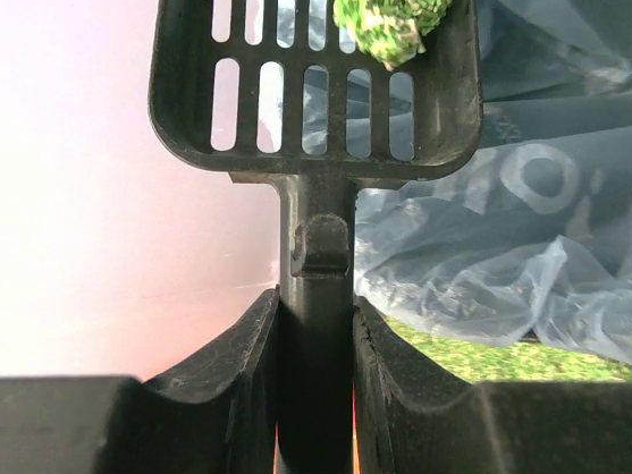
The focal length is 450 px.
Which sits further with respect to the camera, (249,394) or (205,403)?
(249,394)

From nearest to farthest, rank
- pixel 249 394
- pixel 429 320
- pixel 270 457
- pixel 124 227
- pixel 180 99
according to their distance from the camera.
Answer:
pixel 249 394, pixel 270 457, pixel 180 99, pixel 429 320, pixel 124 227

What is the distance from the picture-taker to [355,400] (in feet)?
0.355

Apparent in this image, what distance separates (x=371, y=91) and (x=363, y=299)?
0.077 m

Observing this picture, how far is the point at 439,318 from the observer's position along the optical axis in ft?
0.540

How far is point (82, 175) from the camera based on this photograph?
0.532 metres

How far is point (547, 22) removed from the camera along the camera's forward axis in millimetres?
268

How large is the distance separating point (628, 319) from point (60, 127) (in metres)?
0.551

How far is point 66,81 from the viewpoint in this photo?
1.592ft

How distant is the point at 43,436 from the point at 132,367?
727 mm

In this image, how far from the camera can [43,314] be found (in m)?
0.571

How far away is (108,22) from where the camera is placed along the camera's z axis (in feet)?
1.592

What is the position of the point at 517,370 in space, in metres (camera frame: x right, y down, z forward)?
(0.192, 0.126, 0.415)

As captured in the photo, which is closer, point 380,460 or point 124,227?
point 380,460

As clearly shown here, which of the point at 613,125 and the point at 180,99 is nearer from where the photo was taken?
the point at 180,99

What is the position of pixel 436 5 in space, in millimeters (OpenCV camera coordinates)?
(40, -78, 149)

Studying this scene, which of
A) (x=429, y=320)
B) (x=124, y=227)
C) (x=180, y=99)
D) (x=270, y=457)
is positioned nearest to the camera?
(x=270, y=457)

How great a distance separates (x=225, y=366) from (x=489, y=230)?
152 millimetres

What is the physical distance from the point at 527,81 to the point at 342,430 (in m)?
0.265

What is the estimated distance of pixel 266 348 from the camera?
100 mm

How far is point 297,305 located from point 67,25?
49.0cm

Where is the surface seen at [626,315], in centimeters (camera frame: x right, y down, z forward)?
(8.3, 2.1, 11.7)

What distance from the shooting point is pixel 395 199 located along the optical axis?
20.9 cm
